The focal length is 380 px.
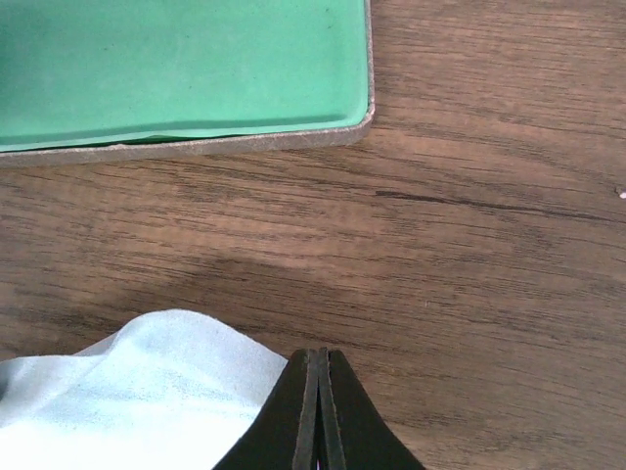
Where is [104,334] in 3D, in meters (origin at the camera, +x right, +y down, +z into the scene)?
(-0.076, 0.037, 0.139)

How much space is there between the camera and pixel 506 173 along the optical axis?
13.2 centimetres

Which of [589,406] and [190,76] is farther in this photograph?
[190,76]

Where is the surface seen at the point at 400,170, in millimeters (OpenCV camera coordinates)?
(32, -23, 136)

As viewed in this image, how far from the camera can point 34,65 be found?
0.505 ft

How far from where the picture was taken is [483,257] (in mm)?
129

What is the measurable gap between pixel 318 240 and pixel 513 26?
10.6cm

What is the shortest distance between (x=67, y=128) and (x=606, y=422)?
0.217 metres

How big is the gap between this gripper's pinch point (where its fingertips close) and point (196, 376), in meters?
0.046

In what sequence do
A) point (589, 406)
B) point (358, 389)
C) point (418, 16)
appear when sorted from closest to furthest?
point (358, 389) → point (589, 406) → point (418, 16)

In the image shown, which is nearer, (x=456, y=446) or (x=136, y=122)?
(x=456, y=446)

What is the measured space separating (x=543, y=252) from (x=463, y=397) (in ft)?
0.182

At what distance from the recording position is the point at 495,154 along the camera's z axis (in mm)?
133

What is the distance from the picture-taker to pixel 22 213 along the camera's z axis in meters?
0.148

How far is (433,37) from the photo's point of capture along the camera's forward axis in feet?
0.462

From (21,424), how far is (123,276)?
0.053m

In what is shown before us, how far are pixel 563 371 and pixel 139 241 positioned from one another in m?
0.154

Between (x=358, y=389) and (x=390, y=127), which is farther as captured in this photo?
(x=390, y=127)

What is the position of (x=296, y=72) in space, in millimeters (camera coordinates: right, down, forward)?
(-5, -60, 142)

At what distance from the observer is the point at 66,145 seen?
0.131 metres

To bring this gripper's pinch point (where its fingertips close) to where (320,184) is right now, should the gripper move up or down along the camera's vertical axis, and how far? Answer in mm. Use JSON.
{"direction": "up", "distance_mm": 53}

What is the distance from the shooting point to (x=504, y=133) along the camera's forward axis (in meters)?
0.134

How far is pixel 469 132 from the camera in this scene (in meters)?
0.135

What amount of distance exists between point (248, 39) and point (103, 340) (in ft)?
0.403

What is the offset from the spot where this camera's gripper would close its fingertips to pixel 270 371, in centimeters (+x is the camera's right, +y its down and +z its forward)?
(-1.4, 0.7, 2.1)

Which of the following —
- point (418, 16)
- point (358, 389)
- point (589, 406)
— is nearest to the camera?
point (358, 389)

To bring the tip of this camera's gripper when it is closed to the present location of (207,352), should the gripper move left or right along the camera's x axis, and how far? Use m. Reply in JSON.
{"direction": "left", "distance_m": 0.035}
